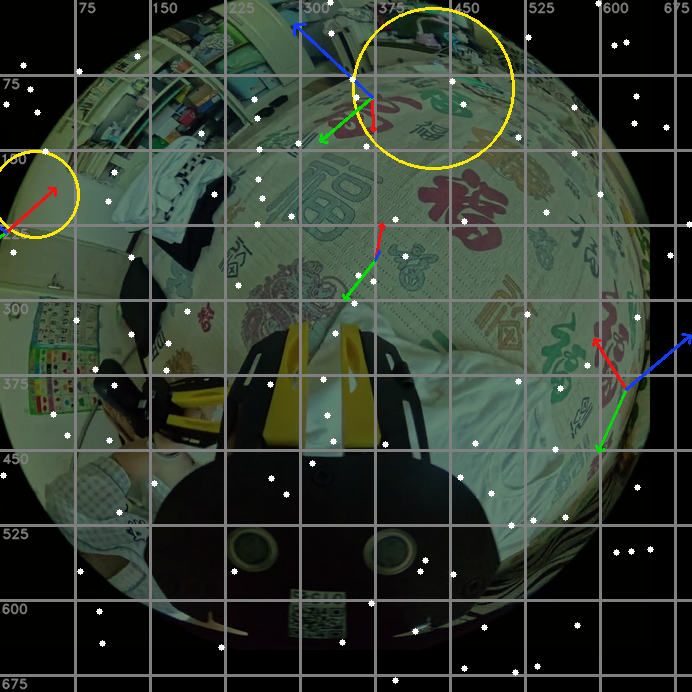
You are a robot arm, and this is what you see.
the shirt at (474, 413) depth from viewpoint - 0.152m
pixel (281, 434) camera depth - 0.060m
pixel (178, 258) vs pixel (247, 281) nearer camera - pixel (247, 281)
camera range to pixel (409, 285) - 0.209m
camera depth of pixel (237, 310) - 0.288m
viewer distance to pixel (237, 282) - 0.291m
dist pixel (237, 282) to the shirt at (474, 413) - 0.372m
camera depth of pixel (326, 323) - 0.239m
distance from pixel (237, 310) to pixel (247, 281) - 0.048m
